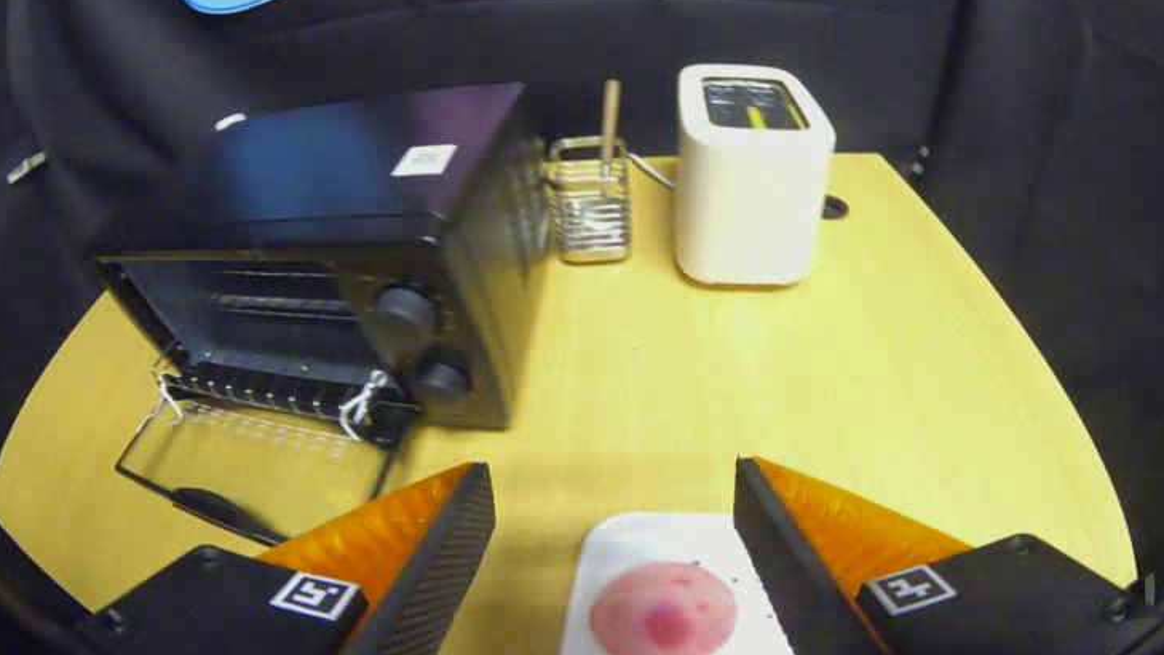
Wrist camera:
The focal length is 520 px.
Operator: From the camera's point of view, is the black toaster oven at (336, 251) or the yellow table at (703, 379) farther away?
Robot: the yellow table
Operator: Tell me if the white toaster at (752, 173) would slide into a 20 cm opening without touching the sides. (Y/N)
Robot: Y
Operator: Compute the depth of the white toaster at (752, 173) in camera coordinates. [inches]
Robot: 15.6 in
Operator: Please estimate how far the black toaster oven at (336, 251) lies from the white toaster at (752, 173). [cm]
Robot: 30.1 cm
